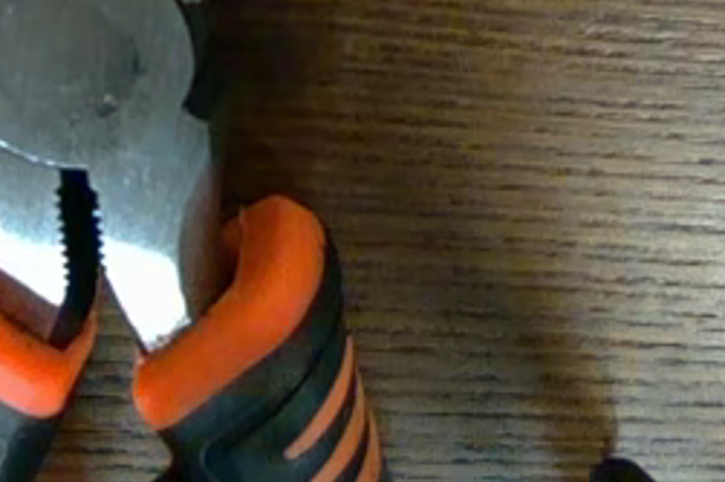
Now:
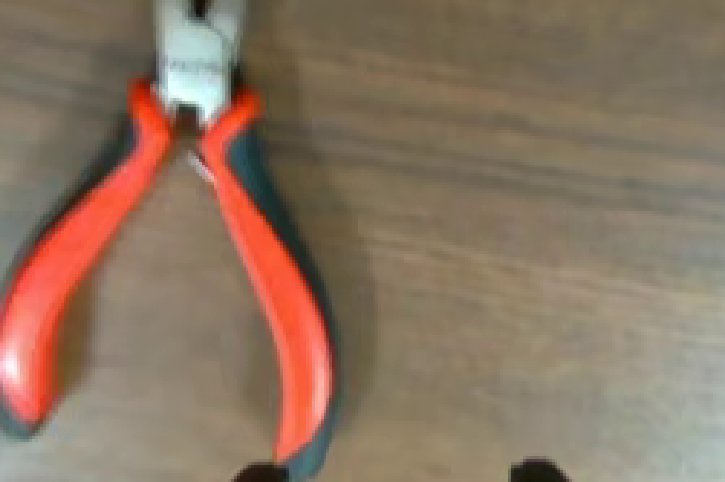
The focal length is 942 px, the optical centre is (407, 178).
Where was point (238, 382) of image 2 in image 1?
out of view
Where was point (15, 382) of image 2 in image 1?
out of view
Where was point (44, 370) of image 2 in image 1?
out of view
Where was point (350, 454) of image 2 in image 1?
out of view
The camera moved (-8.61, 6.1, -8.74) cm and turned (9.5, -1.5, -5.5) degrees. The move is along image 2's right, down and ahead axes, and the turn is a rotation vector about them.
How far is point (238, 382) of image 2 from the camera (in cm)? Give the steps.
Same point in image 1: out of view, so can't triangulate
Estimated depth ≈ 20.0 cm
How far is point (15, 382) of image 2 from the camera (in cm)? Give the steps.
Same point in image 1: out of view, so can't triangulate
Estimated depth ≈ 18.7 cm
